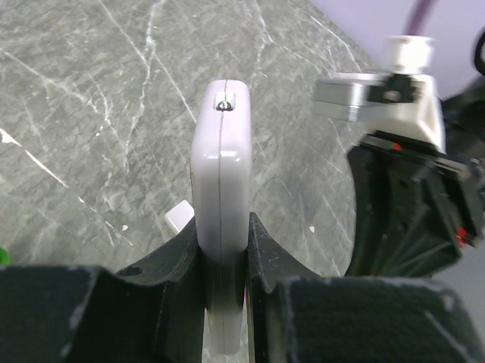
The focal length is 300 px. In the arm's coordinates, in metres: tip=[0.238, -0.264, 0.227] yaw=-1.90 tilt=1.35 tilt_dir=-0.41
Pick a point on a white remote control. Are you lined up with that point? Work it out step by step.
White remote control: pixel (221, 160)
Where the gripper would land if it went straight down: (172, 277)
Error right in the image ~ -0.025 m (measured in the arm's xy plane; from this camera angle, the point appears right of the landing spot)
Error up in the image ~ -0.012 m (measured in the arm's xy plane; from this camera angle, the point appears above the landing spot)
Image right, in the arm's axes = (cos(yaw), sin(yaw)) = (cos(-1.90), sin(-1.90)) = (-0.323, -0.946)
Image up, in the arm's axes = (-sin(yaw), cos(yaw)) = (0.946, -0.323)
Move = error right * image right + error up * image up = -0.025 * (-0.323, -0.946) + (-0.012) * (0.946, -0.323) = (-0.003, 0.028) m
Goal = tip + move = (0.238, -0.264) + (-0.003, 0.028) = (0.235, -0.236) m
Distance to move = sqrt((-0.003)**2 + 0.028**2) = 0.028 m
Lined up (within 0.02 m)? 0.028 >= 0.02, so no
